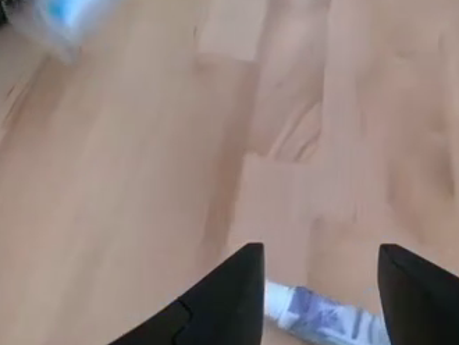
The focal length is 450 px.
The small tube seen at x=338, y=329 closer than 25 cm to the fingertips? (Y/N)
Y

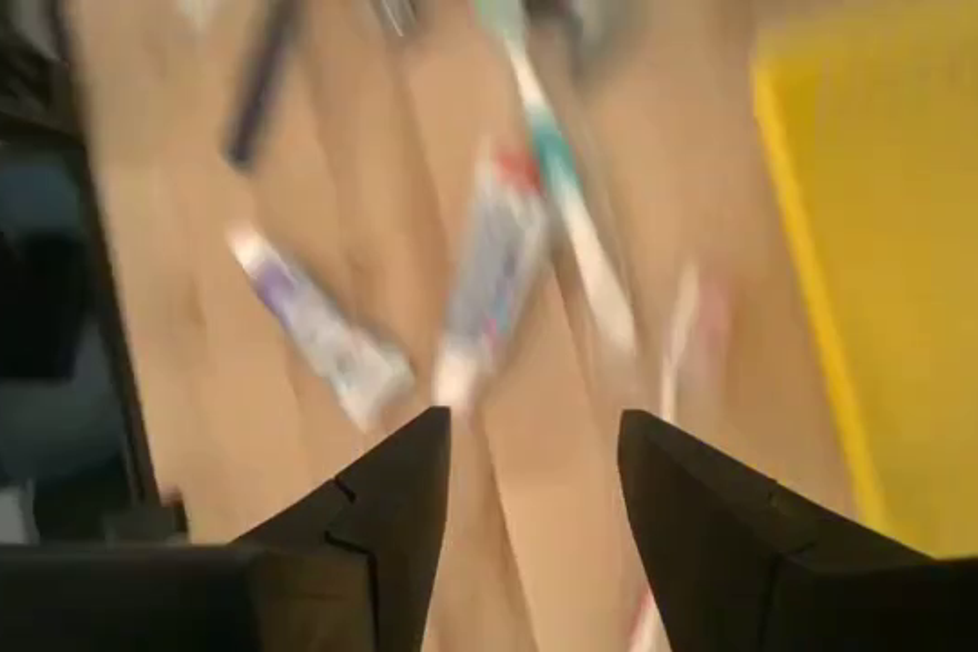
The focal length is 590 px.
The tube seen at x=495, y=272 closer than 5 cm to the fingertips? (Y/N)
N

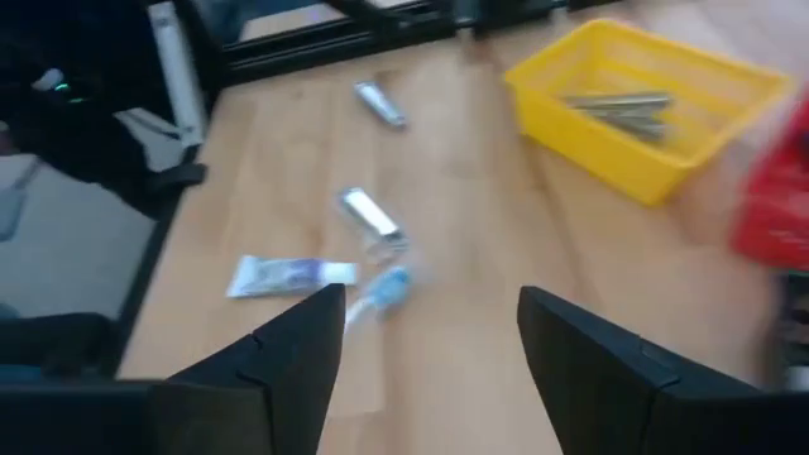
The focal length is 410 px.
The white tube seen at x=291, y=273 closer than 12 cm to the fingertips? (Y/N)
N

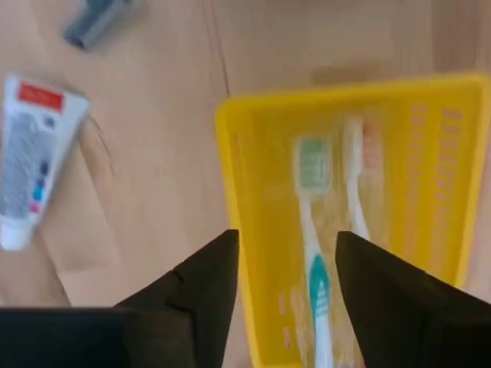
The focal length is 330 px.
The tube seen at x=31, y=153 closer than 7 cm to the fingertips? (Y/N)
N

